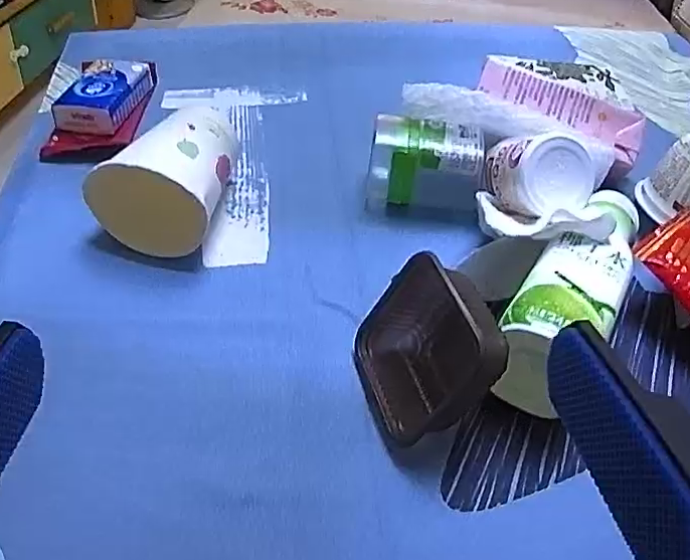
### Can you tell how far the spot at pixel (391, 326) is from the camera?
293 millimeters

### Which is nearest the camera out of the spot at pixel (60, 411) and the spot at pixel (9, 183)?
The spot at pixel (60, 411)

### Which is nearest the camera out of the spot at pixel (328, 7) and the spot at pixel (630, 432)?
The spot at pixel (630, 432)

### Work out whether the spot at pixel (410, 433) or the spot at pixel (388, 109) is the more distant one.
The spot at pixel (388, 109)

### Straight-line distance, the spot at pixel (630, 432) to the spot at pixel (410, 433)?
190 millimeters

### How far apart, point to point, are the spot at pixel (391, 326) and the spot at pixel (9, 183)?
298 millimeters

